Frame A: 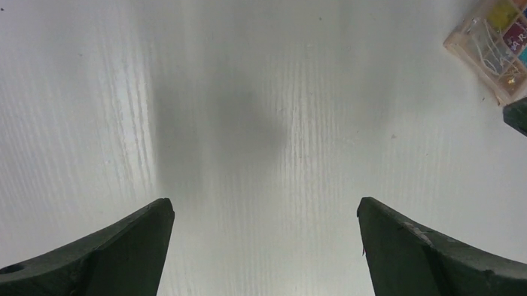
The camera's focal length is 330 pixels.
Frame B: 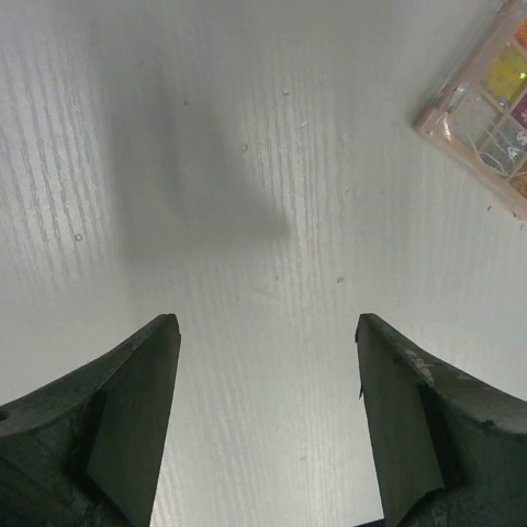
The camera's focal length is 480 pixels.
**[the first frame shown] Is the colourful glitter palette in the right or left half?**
Right.

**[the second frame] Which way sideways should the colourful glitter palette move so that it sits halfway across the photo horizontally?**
Left.

